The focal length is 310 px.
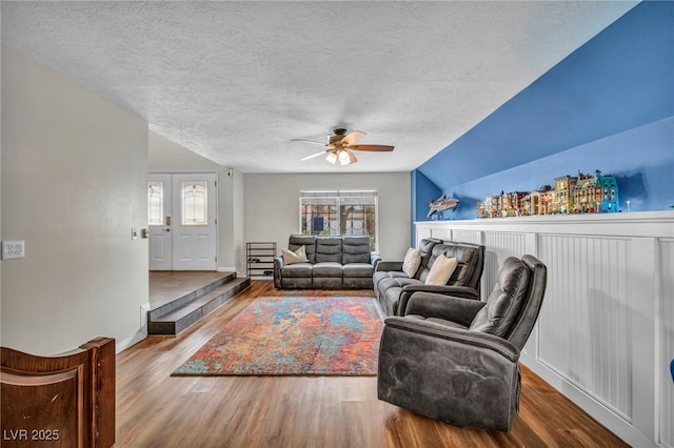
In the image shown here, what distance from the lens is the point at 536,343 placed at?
8.29ft

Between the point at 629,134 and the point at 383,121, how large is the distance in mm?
2032

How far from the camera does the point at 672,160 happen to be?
187cm

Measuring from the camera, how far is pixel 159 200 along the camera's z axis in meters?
6.47

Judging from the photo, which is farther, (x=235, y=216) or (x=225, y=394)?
(x=235, y=216)

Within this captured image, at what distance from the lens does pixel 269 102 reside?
9.57ft

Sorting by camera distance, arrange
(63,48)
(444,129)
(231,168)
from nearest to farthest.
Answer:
(63,48)
(444,129)
(231,168)

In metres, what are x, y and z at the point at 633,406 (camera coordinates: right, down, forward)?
(1.57, 0.96, 1.66)

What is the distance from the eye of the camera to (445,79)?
246cm

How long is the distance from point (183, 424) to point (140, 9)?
2.36 m

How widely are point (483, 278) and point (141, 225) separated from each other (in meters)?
3.74

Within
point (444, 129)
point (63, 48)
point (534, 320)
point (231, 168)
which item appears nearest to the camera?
point (534, 320)

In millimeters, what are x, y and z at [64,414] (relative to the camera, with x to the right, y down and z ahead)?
(-660, 463, 764)

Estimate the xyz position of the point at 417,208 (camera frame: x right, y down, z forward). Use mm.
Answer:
(1676, -318, 6551)

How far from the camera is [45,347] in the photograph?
2227 millimetres

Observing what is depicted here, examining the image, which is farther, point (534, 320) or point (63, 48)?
point (63, 48)

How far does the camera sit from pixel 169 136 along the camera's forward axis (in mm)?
3959

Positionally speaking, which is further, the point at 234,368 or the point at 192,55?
the point at 234,368

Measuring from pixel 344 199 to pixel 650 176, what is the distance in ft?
17.6

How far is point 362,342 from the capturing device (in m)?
3.19

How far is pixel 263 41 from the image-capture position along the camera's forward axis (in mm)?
1928

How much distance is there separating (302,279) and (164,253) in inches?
119

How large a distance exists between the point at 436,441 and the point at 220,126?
141 inches
